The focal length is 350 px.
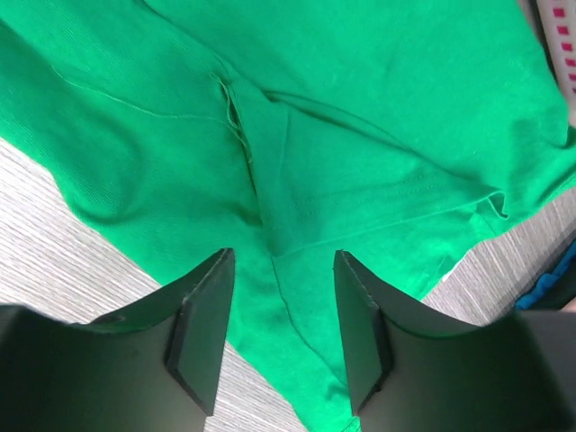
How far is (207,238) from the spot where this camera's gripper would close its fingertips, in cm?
4.1

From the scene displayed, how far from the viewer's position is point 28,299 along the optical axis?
161mm

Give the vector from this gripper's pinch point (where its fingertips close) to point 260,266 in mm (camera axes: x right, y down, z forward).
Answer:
(-12, 8, 27)

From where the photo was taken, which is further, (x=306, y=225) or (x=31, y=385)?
(x=306, y=225)

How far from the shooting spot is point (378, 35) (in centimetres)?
16.5

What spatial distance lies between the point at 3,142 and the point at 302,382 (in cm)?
17.9

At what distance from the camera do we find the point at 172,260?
0.163 meters

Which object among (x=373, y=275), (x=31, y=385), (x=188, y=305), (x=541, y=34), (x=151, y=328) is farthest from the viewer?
(x=541, y=34)

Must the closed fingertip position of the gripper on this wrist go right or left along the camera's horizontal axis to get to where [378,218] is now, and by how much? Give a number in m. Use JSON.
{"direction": "right", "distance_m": 0.051}

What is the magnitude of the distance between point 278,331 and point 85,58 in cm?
14.8

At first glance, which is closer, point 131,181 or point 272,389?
point 131,181

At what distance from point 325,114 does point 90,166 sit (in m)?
0.105

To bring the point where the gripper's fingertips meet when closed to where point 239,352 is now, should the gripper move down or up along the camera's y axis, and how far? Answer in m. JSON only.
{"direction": "down", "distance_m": 0.062}

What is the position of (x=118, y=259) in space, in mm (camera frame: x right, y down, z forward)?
(-82, 21, 169)

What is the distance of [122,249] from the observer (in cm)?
15.4

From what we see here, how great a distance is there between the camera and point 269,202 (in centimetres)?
16.1

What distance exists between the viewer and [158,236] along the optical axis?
0.519 ft

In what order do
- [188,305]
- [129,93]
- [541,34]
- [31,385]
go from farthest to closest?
1. [541,34]
2. [129,93]
3. [188,305]
4. [31,385]

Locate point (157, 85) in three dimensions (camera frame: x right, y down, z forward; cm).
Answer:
(-5.2, -5.2, 13.9)

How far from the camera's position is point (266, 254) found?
17.4cm

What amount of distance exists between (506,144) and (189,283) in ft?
0.701

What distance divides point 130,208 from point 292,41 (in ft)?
0.328

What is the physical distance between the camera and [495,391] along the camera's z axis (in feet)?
0.131

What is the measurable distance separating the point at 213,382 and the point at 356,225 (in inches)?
4.28

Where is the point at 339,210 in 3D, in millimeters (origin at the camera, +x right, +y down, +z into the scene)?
(26, -3, 183)

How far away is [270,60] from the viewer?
5.95 inches

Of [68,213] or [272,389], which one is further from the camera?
[272,389]
